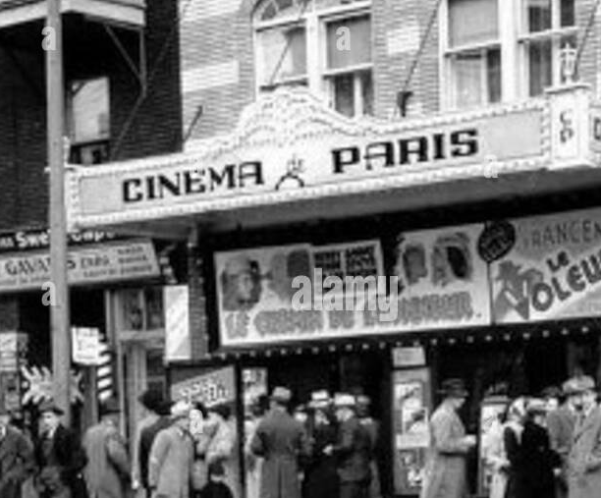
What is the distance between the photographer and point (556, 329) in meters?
19.4

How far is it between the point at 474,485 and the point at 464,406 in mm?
1026

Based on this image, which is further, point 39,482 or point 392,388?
point 392,388

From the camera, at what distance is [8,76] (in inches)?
1022

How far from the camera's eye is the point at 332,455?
60.6 ft

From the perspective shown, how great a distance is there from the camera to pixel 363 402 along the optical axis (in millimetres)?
18465

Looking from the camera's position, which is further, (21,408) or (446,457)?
(21,408)

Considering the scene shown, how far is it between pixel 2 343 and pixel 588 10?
10627 mm

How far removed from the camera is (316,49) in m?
22.2

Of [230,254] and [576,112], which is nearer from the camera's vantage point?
[576,112]

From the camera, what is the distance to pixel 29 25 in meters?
24.1

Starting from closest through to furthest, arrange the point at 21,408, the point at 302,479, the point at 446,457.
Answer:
the point at 446,457 → the point at 302,479 → the point at 21,408

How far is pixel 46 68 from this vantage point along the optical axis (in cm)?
2316

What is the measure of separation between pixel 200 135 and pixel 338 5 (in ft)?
9.09

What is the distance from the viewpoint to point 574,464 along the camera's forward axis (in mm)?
15538

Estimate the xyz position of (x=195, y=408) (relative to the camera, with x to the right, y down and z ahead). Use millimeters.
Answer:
(-1360, 2067, 21180)

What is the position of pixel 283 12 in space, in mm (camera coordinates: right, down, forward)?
(-232, -3236, 22609)

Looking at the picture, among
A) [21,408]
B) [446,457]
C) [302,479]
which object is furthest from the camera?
[21,408]

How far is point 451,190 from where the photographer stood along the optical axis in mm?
19482

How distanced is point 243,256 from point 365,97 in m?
2.83

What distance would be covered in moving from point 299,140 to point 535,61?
10.5 feet

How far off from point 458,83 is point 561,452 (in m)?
6.13

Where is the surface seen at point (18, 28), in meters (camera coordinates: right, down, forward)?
(-4.15, -3.23, 24.36)
